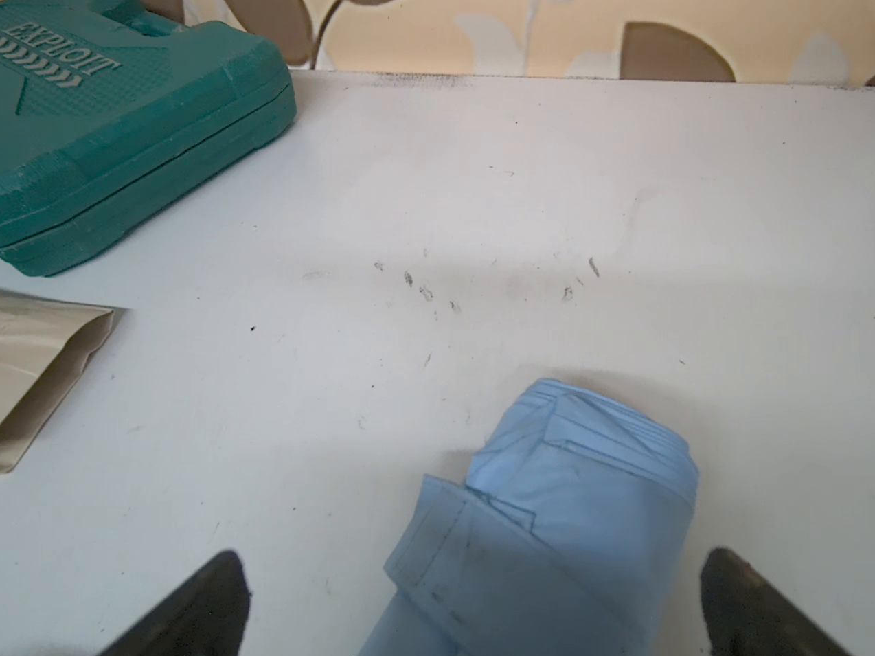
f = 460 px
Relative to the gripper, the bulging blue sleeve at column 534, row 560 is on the right.
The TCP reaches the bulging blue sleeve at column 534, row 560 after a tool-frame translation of 1.7 cm right, 2.2 cm down and 2.1 cm forward.
